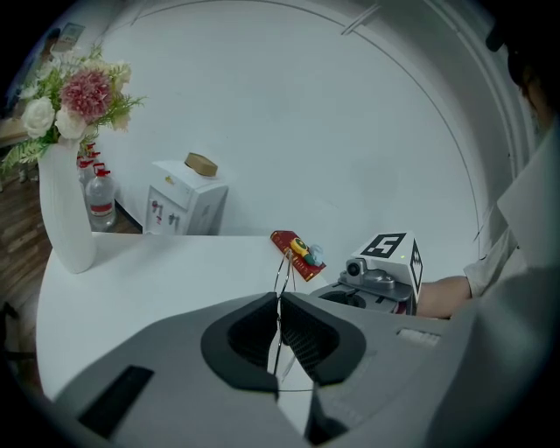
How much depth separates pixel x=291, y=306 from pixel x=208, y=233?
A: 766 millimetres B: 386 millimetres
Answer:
A
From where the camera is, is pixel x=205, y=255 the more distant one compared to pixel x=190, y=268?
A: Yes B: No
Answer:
A
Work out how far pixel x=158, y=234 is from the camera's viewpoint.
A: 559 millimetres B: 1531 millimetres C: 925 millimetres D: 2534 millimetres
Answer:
A
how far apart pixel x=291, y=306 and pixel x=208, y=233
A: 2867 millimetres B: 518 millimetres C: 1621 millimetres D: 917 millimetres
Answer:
D
